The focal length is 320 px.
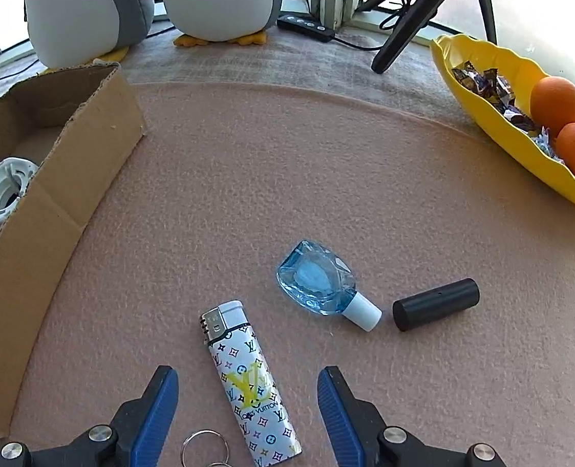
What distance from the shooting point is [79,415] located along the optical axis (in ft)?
0.408

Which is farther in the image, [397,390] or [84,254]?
[84,254]

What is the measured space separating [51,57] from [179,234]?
34.7 cm

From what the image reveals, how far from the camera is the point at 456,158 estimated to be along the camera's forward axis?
0.732 ft

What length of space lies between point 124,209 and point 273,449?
17.1 centimetres

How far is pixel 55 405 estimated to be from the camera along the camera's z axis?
125mm

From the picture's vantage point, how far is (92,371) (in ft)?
0.453

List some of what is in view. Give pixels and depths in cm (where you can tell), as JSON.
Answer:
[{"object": "patterned lighter", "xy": [250, 392], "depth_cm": 13.0}, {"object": "black tripod", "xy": [431, 1]}, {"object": "blue glass bottle", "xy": [314, 281]}, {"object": "box", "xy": [50, 223], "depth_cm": 14.3}, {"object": "black cylinder", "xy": [435, 303], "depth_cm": 14.9}, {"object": "key ring", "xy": [227, 451]}]

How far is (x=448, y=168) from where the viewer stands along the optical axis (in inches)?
8.55

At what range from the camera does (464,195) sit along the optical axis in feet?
0.673

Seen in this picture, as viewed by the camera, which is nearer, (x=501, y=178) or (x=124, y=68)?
(x=501, y=178)

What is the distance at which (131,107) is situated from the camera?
193 mm

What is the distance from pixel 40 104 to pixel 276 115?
0.223 metres

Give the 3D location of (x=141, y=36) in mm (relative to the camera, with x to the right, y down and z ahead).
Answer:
(-163, -251, 302)

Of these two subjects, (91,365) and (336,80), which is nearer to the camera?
(91,365)

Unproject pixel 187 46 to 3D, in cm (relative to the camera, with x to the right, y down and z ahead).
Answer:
(-10.5, -22.2, 30.8)

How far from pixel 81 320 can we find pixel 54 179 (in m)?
0.085

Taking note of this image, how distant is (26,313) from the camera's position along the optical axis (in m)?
0.131
